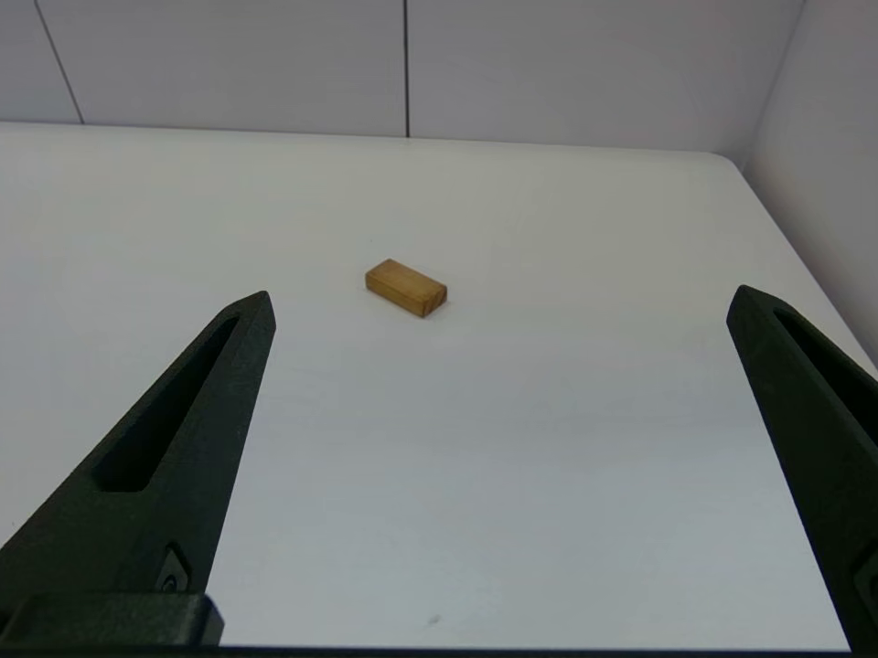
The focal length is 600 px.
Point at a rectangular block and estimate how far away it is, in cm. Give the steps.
Position in the image: (396, 281)
Edge pixels: (370, 270), (440, 304)
Span in the image = √((440 − 370)² + (304 − 270)²) = 78 px
Physical span ≈ 6.0 cm
Depth = focal length × physical span ÷ span in the image = 600 × 6.0 ÷ 78 = 46.2 cm
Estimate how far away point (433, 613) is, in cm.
27.5
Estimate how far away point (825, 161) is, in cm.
51.1
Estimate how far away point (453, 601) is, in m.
0.281
